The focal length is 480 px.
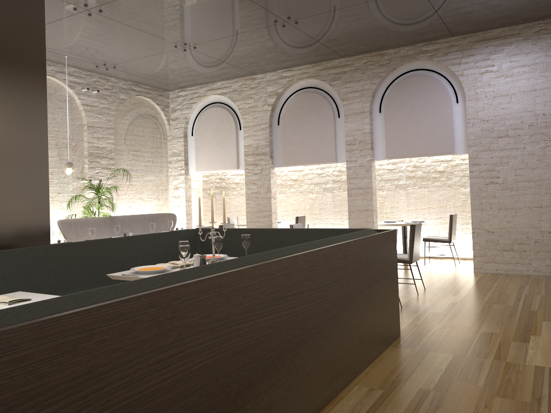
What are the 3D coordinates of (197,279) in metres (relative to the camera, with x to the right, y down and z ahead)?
(-0.33, 0.30, 2.01)

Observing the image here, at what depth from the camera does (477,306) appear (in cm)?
548

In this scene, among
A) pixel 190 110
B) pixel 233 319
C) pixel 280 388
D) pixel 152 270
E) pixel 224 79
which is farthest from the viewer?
pixel 190 110

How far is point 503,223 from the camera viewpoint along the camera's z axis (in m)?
7.52

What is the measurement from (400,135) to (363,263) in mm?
5221

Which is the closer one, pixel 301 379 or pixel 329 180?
pixel 301 379

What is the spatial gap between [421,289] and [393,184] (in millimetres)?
3710

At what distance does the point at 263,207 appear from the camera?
32.0 feet

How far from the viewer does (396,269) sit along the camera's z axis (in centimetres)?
442

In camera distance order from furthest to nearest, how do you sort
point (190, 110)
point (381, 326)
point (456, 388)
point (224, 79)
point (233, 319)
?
1. point (190, 110)
2. point (224, 79)
3. point (381, 326)
4. point (456, 388)
5. point (233, 319)

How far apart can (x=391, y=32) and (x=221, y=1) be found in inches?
113

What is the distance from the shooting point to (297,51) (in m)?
8.26

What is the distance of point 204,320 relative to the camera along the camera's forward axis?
2.02m

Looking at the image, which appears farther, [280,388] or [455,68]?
[455,68]

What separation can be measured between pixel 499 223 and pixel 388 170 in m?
2.85

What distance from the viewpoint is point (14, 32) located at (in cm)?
403

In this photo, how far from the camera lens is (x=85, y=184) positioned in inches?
347

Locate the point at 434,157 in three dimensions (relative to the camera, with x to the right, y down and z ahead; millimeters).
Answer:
(3154, -975, 9456)

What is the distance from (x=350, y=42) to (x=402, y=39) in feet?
2.77

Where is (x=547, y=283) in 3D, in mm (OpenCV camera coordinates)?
(3741, 1060, 6632)

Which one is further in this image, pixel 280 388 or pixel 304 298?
pixel 304 298

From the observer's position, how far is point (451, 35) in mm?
7711

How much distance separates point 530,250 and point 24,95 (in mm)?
7074
